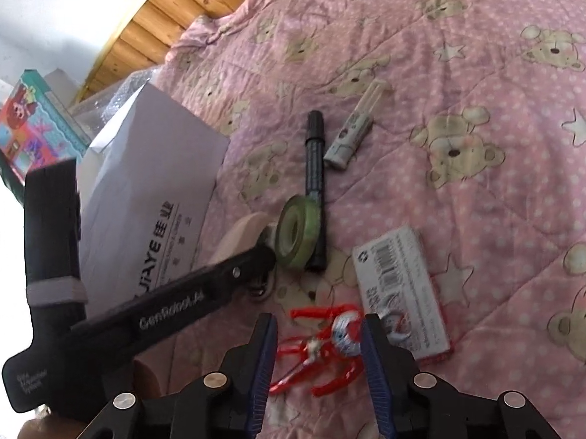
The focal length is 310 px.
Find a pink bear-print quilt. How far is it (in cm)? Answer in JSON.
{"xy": [542, 137], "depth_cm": 13.4}
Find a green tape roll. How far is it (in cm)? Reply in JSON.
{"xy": [299, 219], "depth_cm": 18.9}
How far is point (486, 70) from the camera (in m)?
0.169
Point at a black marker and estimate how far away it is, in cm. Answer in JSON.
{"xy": [313, 146], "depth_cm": 22.5}
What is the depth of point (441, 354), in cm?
12.4
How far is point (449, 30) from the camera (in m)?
0.201
